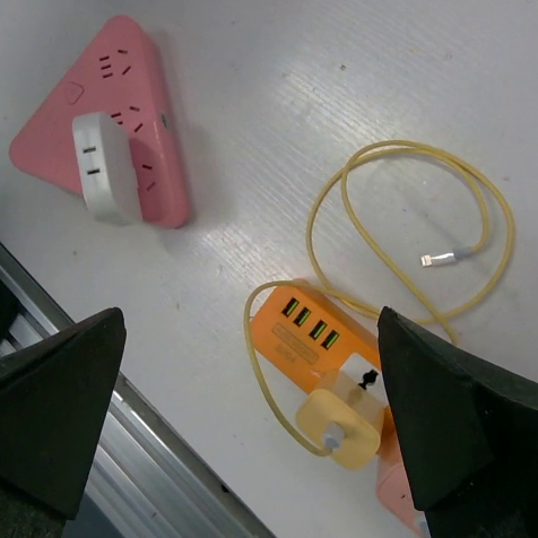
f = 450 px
Operator: So how far away from us is the orange power strip at (306,335) in this picture? Measure in m. Reply in plain English.
Robot: The orange power strip at (306,335) sits about 0.27m away.
Operator: I need the length of the white adapter at (105,165). Measure in m. Reply in plain English.
Robot: Roughly 0.06m at its longest.
Operator: what depth is the pink triangular power strip at (120,75) at
Measure in m. Reply in plain English.
Robot: The pink triangular power strip at (120,75) sits about 0.31m away.
